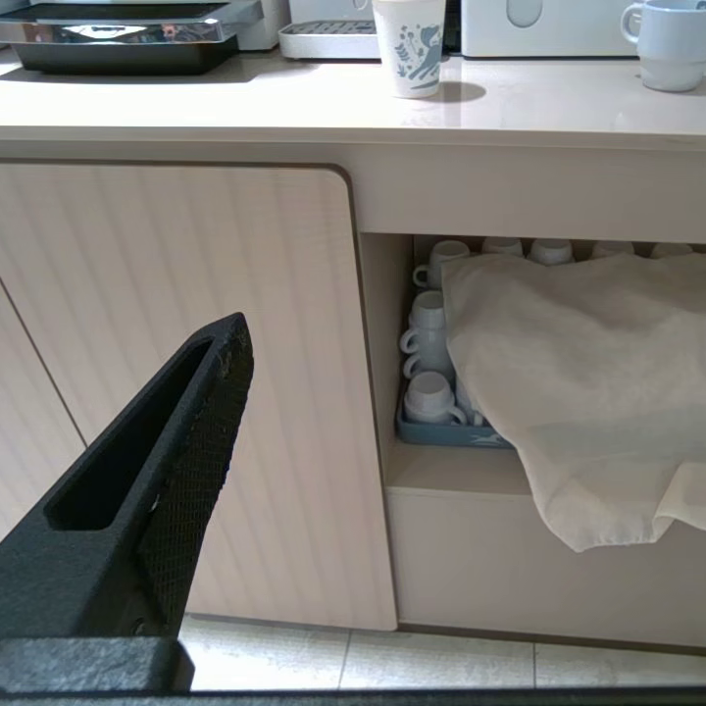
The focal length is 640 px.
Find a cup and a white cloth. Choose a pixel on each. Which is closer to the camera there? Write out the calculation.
Cup: pixel (420, 32), depth ≈ 58.6 cm
White cloth: pixel (585, 339), depth ≈ 84.7 cm
Compare the depths: 58.6 < 84.7
Closer to the camera: cup
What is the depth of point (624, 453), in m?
0.864
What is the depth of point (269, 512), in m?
0.915
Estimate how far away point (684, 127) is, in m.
0.553
